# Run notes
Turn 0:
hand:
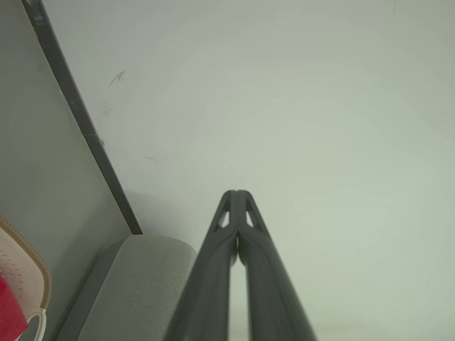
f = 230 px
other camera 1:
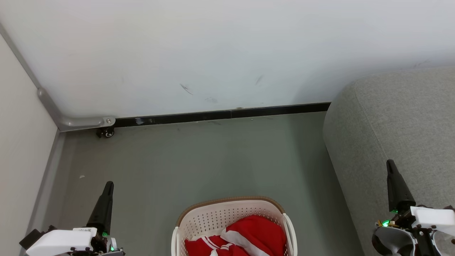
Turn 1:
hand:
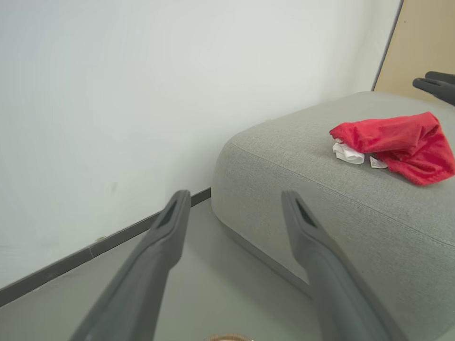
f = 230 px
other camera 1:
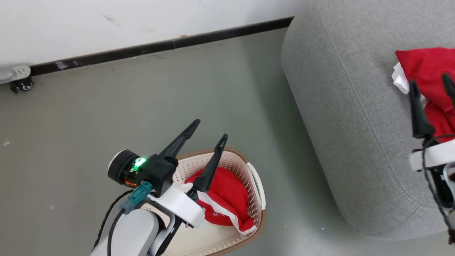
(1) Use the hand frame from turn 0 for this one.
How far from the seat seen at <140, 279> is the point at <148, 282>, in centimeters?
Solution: 2.5
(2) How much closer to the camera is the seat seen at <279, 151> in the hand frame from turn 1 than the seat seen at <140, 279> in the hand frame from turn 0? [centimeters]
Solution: 16.3
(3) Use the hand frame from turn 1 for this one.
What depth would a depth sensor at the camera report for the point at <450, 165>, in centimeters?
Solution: 36.7
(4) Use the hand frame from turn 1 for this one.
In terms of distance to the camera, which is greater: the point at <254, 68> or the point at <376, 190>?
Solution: point at <254, 68>
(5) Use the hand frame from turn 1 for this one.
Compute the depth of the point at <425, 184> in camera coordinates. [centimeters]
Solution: 37.5
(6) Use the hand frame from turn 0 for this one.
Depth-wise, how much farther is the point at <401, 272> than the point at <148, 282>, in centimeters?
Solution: 10.1
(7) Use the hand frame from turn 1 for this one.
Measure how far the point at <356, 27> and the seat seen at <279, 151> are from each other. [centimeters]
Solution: 119.5
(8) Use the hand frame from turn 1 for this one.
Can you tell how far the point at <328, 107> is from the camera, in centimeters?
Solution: 78.3
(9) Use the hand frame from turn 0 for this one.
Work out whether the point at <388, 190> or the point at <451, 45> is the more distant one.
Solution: point at <388, 190>
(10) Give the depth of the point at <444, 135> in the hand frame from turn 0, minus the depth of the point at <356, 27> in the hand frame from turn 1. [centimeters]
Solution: -71.6
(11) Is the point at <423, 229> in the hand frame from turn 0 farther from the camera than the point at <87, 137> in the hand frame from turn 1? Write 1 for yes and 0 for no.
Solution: 1
